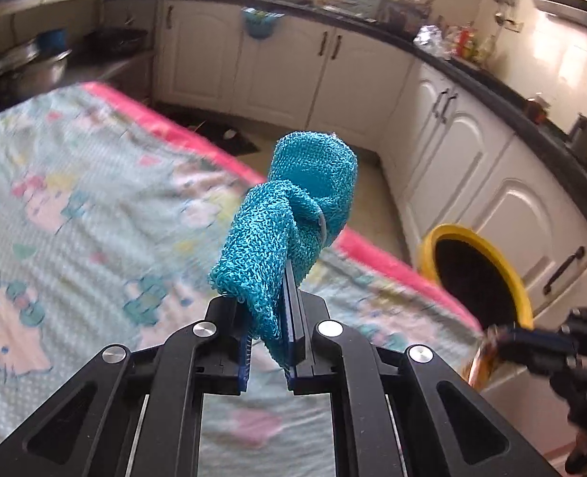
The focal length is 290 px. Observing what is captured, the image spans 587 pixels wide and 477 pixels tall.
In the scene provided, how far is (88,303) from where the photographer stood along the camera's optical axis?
0.190m

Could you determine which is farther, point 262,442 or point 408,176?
point 408,176

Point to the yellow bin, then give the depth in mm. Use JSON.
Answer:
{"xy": [477, 277], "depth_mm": 515}

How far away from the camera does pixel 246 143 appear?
143.8 centimetres

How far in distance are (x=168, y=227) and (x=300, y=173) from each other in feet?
0.527

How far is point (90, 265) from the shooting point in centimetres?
21.1

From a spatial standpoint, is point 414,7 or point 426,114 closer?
point 426,114

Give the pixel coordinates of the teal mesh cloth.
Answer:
(297, 206)

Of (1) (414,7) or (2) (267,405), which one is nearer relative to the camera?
(2) (267,405)

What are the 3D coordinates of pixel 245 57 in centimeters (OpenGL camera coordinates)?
(-21.4, 85.7, -118.9)

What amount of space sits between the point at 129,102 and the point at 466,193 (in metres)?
0.894

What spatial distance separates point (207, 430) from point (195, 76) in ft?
4.975

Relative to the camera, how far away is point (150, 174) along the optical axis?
0.303 m

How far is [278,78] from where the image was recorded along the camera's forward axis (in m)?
1.270

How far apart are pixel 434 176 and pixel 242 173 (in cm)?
84.9

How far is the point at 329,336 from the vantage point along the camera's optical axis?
77mm

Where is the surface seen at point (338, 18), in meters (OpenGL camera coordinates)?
(0.234, 0.974, -1.036)

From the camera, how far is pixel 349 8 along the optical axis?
50.55 inches

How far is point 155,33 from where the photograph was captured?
1.044 metres
